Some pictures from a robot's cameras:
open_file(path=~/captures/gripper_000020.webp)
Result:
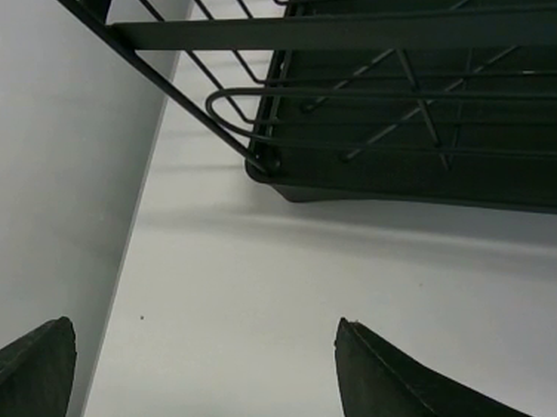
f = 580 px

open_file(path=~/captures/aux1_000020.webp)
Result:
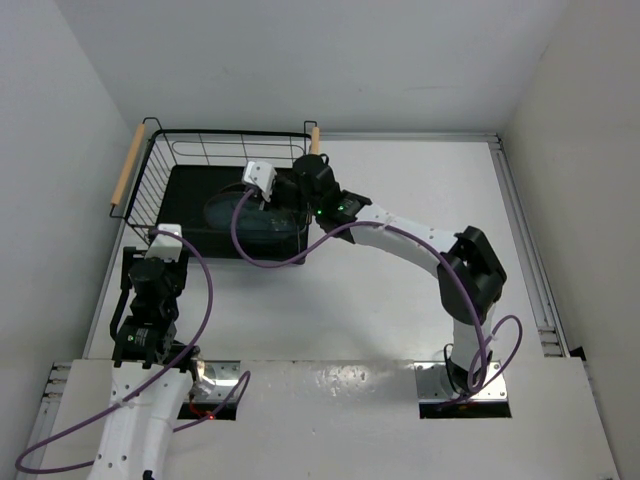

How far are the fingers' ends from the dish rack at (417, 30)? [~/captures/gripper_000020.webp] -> roughly 9.9 centimetres
